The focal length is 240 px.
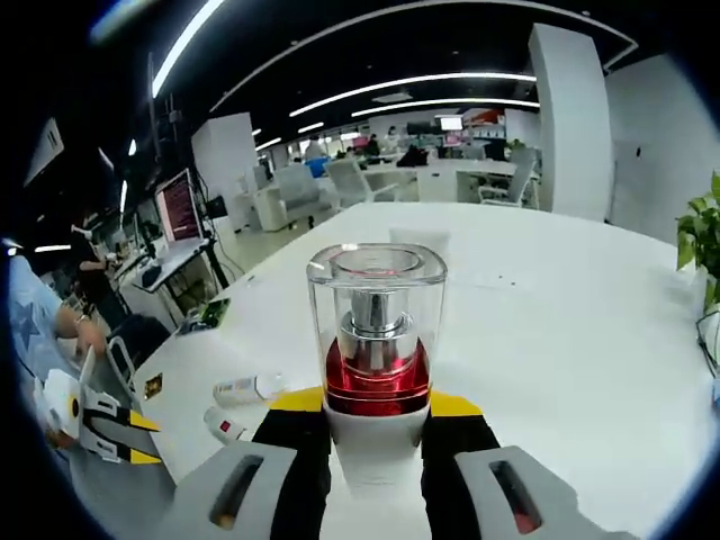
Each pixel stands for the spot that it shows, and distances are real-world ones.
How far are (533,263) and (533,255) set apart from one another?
1.64 inches

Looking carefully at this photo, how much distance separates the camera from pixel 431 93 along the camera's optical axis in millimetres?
4045

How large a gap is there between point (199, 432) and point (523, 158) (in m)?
3.990

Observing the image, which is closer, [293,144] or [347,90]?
[347,90]

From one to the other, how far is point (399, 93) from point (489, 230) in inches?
214.65

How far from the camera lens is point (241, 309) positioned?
0.489 metres

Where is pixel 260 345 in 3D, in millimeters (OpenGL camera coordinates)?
(-204, -115, -380)

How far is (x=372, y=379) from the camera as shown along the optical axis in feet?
0.236

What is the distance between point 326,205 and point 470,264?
2303 mm

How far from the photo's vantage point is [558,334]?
29.0 centimetres

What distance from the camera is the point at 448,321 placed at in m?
0.371

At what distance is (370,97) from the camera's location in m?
4.381

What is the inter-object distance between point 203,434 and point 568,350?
55.3 cm

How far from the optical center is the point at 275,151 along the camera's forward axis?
191.11 inches

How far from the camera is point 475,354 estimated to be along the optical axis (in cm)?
30.2

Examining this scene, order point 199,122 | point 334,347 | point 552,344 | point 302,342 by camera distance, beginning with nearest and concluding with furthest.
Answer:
point 334,347, point 552,344, point 302,342, point 199,122

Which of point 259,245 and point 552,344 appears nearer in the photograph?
point 552,344

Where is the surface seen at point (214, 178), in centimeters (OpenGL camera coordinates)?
(-283.4, 182.3, -322.7)

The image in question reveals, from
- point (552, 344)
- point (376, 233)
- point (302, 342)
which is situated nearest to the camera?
point (552, 344)

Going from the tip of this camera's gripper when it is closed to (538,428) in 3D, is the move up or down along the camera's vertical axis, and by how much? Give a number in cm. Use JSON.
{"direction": "down", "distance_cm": 11.3}

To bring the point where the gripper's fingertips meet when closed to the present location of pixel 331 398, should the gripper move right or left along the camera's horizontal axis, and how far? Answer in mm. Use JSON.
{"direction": "left", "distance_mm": 27}

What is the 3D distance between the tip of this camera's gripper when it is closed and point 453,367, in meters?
0.200

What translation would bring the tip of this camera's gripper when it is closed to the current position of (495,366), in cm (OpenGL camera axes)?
(15.2, -5.9, -15.1)

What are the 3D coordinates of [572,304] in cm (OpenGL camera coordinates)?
(37.1, -4.3, -33.4)

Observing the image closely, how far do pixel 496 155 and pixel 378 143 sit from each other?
3.031m

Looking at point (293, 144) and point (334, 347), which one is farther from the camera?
point (293, 144)

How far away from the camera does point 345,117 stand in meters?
4.822
